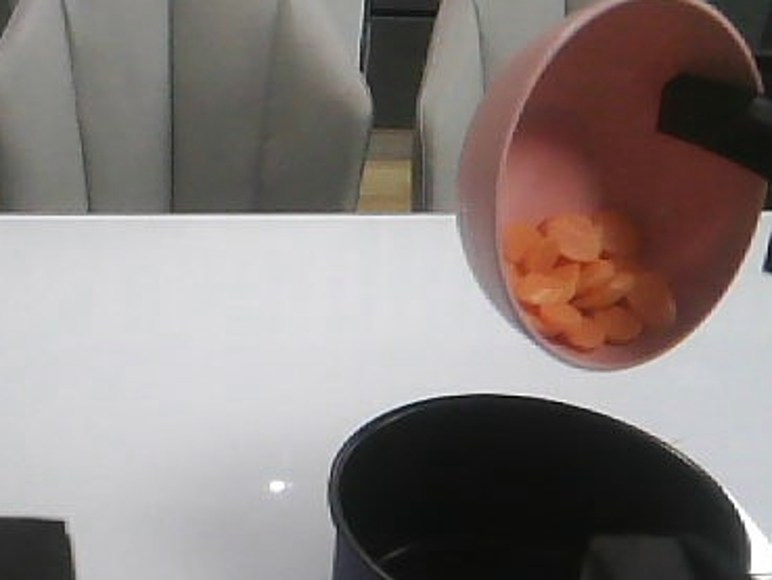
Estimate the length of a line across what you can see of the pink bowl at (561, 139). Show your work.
Real size ~ 12.7 cm
Edge pixels: (603, 1), (619, 367)
Size in the image = sqrt((619 - 603)**2 + (367 - 1)**2) = 366 px
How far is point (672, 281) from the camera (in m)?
0.399
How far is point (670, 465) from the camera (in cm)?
45.2
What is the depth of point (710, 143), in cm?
37.9
